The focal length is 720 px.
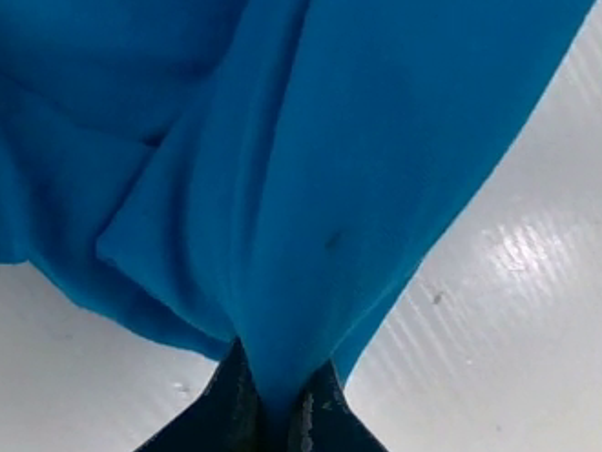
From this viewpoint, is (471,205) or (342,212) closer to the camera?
(342,212)

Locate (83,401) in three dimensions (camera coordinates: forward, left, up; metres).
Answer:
(0.198, 0.061, -0.049)

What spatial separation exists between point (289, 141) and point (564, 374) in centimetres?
13.5

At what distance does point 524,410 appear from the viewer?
21.8 cm

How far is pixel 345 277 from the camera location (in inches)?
5.28

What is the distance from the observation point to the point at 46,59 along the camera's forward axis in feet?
0.56

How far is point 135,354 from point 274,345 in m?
0.08

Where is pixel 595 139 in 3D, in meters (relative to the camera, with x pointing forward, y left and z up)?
(0.206, -0.085, 0.025)

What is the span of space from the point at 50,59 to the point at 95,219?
0.128ft

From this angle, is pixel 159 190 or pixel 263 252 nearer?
pixel 263 252

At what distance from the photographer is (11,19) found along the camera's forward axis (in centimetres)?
16.8

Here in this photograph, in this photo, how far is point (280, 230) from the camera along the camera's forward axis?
0.13 m

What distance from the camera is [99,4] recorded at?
0.553 feet

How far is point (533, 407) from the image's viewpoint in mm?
218

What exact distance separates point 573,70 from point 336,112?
0.10m

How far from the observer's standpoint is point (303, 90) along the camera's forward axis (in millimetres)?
133

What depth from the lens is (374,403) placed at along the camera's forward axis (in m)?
0.21

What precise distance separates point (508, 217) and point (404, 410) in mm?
65

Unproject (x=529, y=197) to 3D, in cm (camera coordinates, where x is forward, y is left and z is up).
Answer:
(20.6, -6.6, 0.8)

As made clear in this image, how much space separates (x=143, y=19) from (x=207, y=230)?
0.06m

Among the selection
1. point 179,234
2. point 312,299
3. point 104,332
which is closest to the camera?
point 312,299

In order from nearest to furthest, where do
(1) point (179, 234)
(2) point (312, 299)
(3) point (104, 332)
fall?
(2) point (312, 299), (1) point (179, 234), (3) point (104, 332)

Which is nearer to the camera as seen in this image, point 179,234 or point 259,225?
point 259,225
